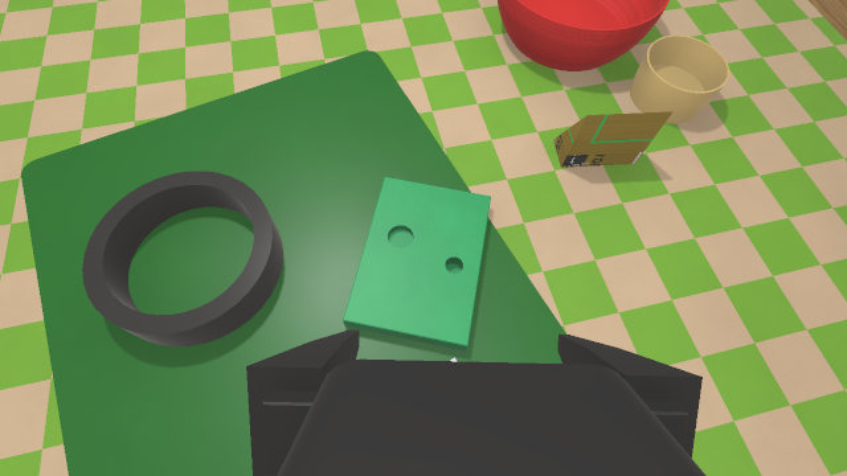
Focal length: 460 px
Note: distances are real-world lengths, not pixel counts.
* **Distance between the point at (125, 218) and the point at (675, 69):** 0.375 metres
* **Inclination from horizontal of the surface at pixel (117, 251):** 90 deg
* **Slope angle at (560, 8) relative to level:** 0 deg
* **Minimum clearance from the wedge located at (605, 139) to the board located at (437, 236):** 0.059 metres
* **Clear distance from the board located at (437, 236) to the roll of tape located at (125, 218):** 0.044 metres
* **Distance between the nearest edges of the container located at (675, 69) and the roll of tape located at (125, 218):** 0.259 metres
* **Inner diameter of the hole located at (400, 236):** 0.015 metres
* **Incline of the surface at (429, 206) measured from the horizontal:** 0 deg
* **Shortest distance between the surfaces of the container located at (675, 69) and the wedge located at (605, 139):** 0.027 metres
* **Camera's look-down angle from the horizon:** 63 deg
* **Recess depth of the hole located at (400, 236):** 0.005 metres
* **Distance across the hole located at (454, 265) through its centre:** 0.010 metres
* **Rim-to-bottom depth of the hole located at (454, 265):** 0.009 metres
